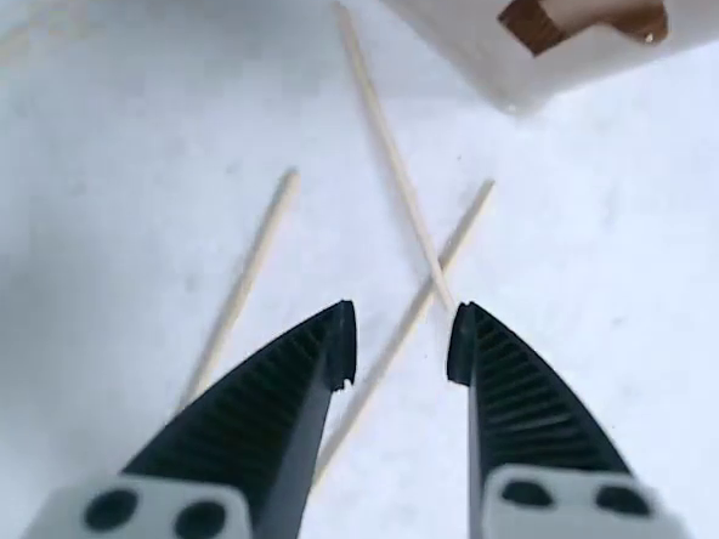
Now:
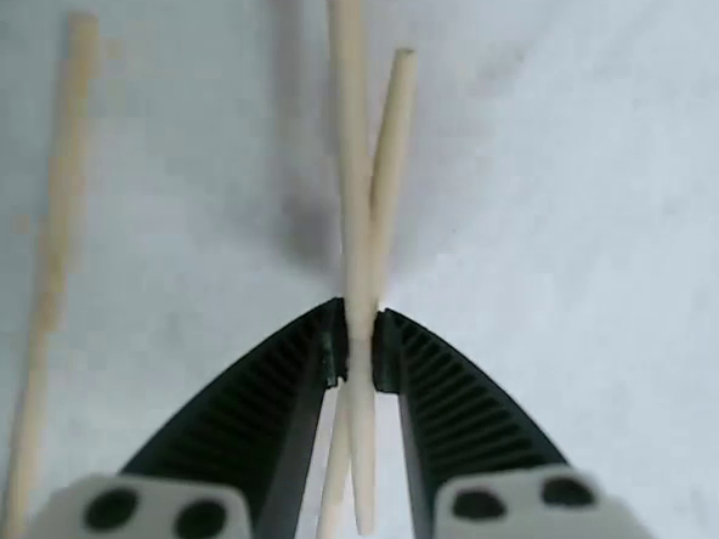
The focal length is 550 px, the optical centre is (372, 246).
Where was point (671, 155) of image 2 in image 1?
[521, 225]
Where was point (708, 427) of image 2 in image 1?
[569, 376]
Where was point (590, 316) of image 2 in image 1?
[498, 306]
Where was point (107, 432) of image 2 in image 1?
hidden
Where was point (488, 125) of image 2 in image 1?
[442, 210]
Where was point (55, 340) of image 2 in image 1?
[223, 323]
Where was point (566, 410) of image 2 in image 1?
hidden
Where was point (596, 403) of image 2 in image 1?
hidden
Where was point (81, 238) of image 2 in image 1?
[250, 263]
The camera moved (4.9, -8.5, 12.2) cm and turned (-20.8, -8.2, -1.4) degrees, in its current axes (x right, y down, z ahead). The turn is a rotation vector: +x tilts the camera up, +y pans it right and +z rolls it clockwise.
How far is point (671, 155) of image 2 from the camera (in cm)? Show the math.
Same point in image 1: (521, 225)
Lens distortion: small
Corrected for the turn = (521, 225) rotated by (20.8, 8.2, 1.4) degrees = (631, 11)
Parallax in y = 11 - 155 = -144 px
Pixels from centre = 11 - 246 = -235 px
Depth = (focal length × move down - pixels from centre × move ahead) / parallax = (550 × (-8.5) - (-235) × 12.2) / (-144) = (-4675 - (-2867)) / (-144) = -1808 / (-144) = 12.6 cm
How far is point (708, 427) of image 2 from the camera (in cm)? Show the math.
Same point in image 1: (569, 376)
Lens distortion: small
Corrected for the turn = (569, 376) rotated by (20.8, 8.2, 1.4) degrees = (658, 181)
Parallax in y = 181 - 427 = -246 px
Pixels from centre = 181 - 246 = -65 px
Depth = (focal length × move down - pixels from centre × move ahead) / parallax = (550 × (-8.5) - (-65) × 12.2) / (-246) = (-4675 - (-793)) / (-246) = -3882 / (-246) = 15.8 cm
